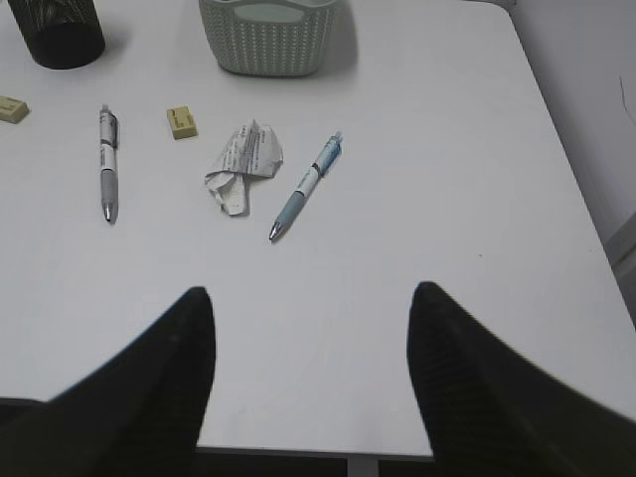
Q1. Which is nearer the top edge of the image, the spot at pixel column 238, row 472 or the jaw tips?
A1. The jaw tips.

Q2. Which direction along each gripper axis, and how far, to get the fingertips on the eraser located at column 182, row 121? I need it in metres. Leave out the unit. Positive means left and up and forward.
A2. (0.121, -0.036, 0.372)

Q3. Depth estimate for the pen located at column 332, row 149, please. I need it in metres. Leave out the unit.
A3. 0.467

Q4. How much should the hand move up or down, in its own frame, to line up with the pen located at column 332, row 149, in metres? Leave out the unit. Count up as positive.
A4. -0.058

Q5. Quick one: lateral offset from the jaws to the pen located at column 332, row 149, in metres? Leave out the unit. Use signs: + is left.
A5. -0.023

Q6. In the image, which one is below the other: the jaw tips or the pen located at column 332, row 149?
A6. The jaw tips.

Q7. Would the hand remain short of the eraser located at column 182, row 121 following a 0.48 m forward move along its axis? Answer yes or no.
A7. No.

